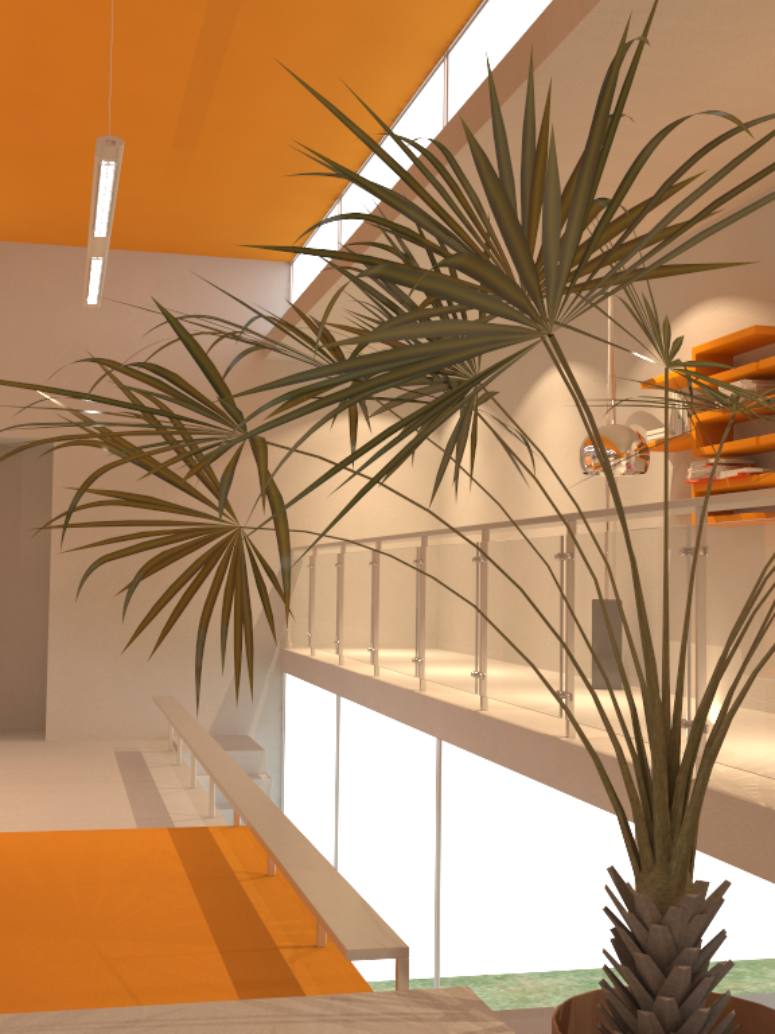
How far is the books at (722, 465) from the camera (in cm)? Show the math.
Opposite edges: (690, 464), (754, 464)
Real size ≈ 32.6 cm
Size in the image = 754 - 690 = 64 px
Focal length ≈ 1190 px
Depth = focal length × real size / size in the image = 1190 × 32.6 / 64 = 606.2 cm
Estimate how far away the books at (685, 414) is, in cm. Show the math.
Opposite edges: (685, 392), (678, 435)
Real size ≈ 23.3 cm
Size in the image = √((685 - 678)² + (435 - 392)²) = 44 px
Depth = focal length × real size / size in the image = 1190 × 23.3 / 44 = 630.2 cm
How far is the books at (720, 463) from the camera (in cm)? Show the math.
Opposite edges: (690, 464), (754, 463)
Real size ≈ 32.8 cm
Size in the image = √((754 - 690)² + (464 - 463)²) = 64 px
Depth = focal length × real size / size in the image = 1190 × 32.8 / 64 = 609.9 cm
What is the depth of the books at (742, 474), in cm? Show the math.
Opposite edges: (716, 477), (762, 471)
Real size ≈ 22.2 cm
Size in the image = √((762 - 716)² + (477 - 471)²) = 46 px
Depth = focal length × real size / size in the image = 1190 × 22.2 / 46 = 574.3 cm
